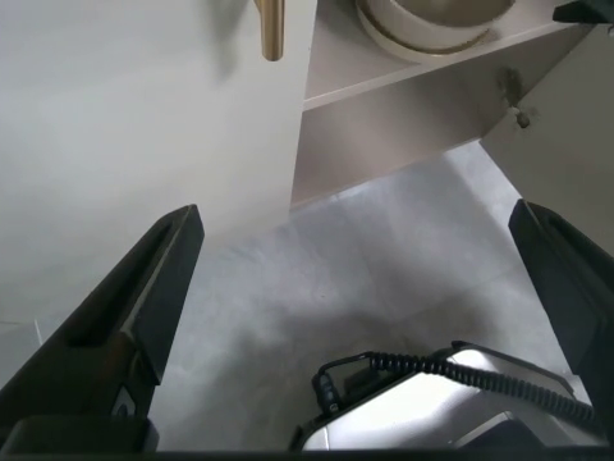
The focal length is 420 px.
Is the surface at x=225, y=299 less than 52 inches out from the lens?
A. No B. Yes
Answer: B
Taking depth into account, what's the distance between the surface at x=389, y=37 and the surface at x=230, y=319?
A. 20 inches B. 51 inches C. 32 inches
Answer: A
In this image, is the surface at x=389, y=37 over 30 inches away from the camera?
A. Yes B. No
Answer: B
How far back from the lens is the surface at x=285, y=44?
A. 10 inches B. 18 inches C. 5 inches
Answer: A
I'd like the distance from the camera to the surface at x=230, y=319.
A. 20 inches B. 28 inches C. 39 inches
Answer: B
